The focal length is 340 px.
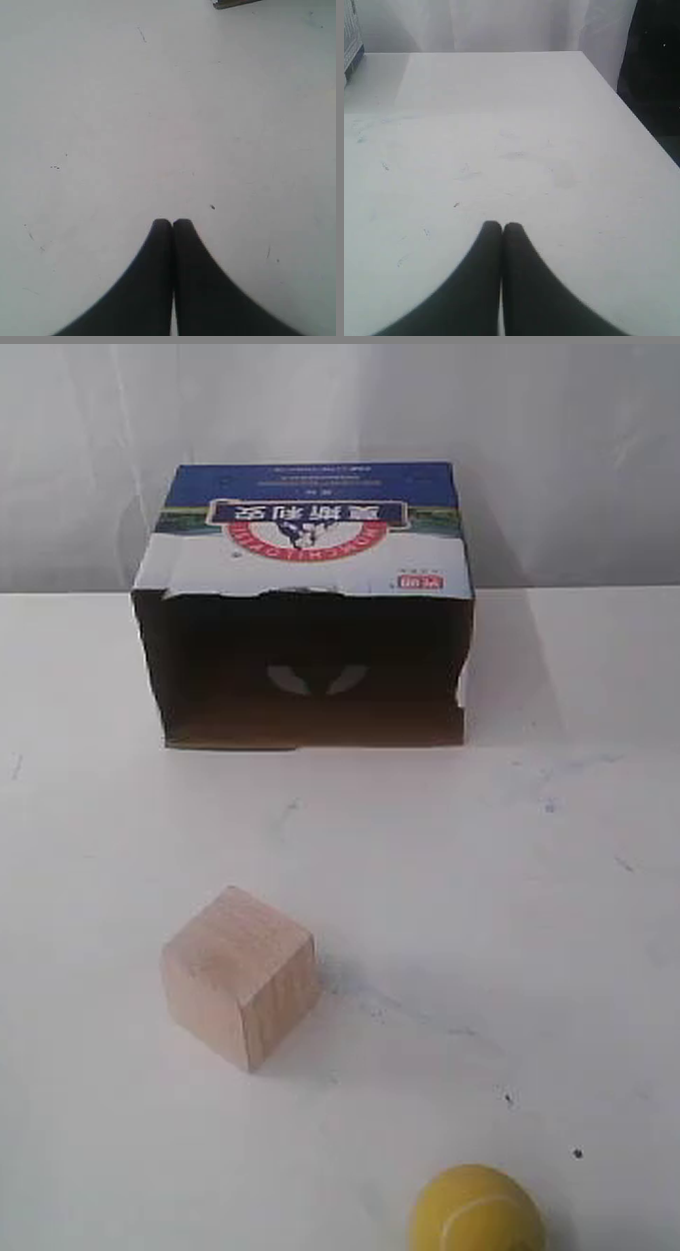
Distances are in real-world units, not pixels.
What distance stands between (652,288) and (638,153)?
18.6 centimetres

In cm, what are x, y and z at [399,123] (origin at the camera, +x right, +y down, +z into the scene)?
(-15.5, -6.1, 47.1)

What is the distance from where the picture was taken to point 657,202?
1.146ft

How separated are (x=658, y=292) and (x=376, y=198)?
0.27m

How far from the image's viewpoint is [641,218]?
33.1 cm

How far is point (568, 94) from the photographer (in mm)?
550

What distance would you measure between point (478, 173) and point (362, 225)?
129 millimetres

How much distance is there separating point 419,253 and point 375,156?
0.540 feet

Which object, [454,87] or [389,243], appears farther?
[454,87]

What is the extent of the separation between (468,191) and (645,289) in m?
0.18

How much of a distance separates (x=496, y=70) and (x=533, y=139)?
0.24 metres

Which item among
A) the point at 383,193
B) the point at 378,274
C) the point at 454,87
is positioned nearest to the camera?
the point at 378,274

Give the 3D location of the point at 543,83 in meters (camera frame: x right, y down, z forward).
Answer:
(0.053, -0.143, 0.583)

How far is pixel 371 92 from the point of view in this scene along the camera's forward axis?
0.55 metres

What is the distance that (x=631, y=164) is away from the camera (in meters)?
0.40

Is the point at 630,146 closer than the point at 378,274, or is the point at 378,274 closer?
the point at 378,274

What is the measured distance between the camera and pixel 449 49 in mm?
764

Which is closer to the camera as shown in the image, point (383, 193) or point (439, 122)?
point (383, 193)

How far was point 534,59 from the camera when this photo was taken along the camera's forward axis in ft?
2.23

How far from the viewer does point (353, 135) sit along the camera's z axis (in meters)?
0.45

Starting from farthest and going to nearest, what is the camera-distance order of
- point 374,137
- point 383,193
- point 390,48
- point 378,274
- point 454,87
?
point 390,48 → point 454,87 → point 374,137 → point 383,193 → point 378,274

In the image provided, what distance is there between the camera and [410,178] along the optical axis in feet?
1.23

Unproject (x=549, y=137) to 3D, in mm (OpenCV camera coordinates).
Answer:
(48, -39, 444)
